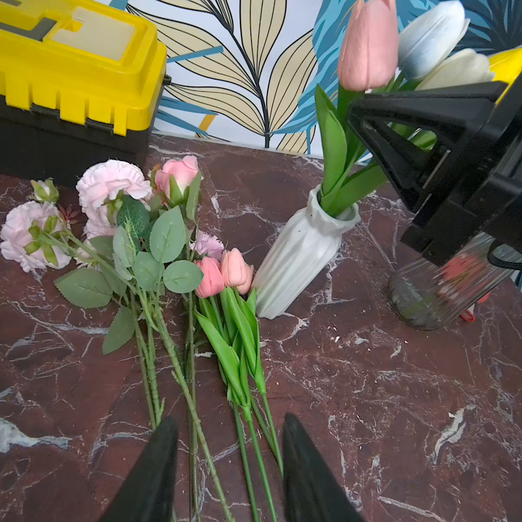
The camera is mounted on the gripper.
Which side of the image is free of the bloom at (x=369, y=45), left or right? left
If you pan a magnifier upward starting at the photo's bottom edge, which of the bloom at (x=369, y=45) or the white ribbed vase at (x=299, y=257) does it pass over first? the white ribbed vase
